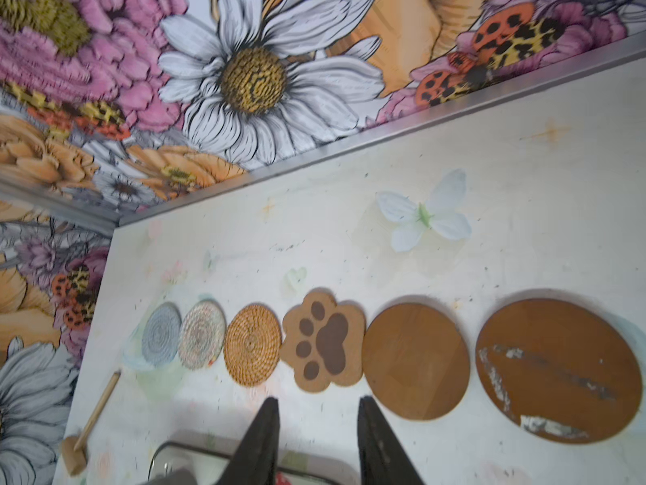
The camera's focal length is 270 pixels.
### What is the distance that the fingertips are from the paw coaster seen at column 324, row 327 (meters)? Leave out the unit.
0.257

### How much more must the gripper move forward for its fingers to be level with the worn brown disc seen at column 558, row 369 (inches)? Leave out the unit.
4.0

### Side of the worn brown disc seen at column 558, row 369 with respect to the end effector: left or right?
right

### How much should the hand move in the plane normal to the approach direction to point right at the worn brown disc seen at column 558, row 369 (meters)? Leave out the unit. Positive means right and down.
[0.205, 0.094]

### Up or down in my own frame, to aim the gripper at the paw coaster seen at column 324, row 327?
down

